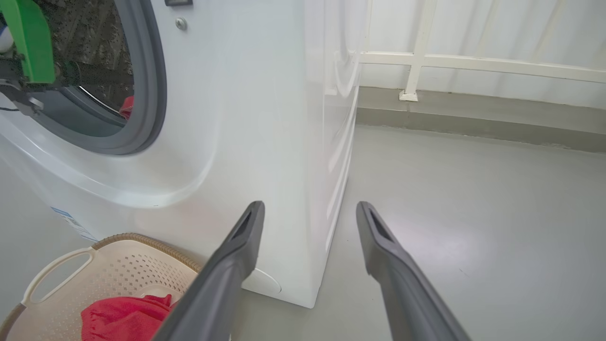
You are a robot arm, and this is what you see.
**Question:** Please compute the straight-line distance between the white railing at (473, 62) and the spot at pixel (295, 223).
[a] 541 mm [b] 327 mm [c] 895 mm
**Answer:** c

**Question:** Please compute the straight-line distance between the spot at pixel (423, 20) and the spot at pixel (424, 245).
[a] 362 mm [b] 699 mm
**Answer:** b

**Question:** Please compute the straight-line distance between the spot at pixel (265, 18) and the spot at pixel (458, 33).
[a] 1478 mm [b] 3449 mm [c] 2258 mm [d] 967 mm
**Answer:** d

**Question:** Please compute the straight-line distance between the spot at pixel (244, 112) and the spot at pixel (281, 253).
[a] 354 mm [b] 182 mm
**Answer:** b

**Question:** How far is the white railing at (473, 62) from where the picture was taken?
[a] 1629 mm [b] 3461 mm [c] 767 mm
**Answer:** c

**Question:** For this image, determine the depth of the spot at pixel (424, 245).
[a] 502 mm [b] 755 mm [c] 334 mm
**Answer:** a

